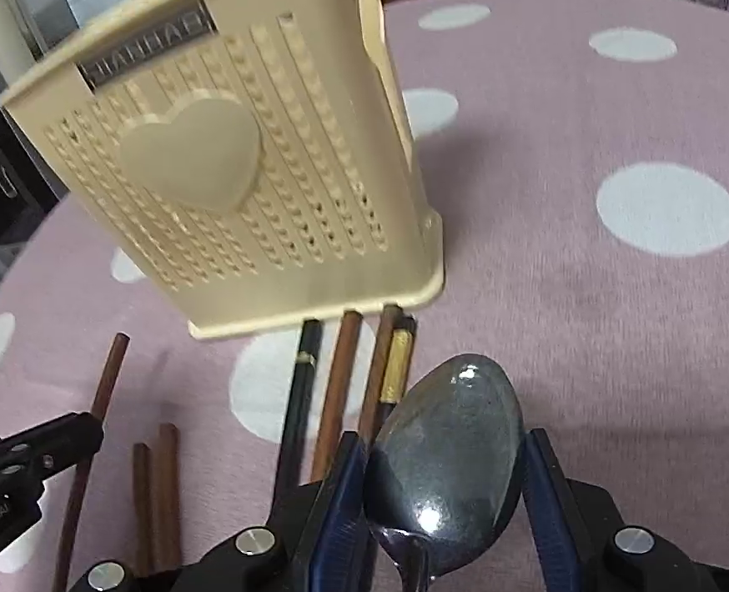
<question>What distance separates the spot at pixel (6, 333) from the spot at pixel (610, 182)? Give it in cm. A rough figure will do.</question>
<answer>Just about 45 centimetres.</answer>
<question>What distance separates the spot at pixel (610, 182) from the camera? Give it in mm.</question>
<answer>Estimated at 233 millimetres.</answer>
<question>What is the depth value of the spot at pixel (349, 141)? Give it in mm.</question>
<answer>Roughly 160 millimetres from the viewpoint.</answer>
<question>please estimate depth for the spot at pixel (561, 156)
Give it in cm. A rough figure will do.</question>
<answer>The camera is 26 centimetres from the spot at pixel (561, 156).</answer>
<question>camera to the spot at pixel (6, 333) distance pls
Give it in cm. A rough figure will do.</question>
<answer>It's about 35 centimetres away.</answer>
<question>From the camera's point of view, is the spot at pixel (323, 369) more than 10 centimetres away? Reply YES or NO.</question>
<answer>YES.</answer>
